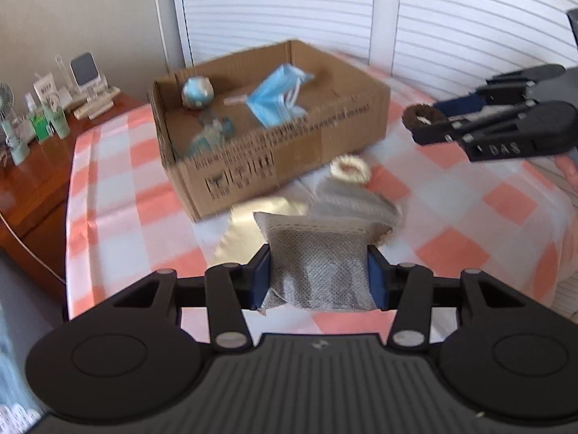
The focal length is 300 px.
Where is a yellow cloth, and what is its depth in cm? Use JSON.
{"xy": [239, 244], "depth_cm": 26.6}
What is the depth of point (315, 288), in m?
0.13
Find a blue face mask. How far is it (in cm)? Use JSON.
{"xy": [273, 100], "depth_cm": 36.8}
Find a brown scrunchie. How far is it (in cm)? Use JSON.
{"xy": [412, 122], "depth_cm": 25.5}
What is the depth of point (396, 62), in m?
0.55
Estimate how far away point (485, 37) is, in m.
0.42
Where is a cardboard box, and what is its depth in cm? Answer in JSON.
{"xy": [344, 102], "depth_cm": 29.6}
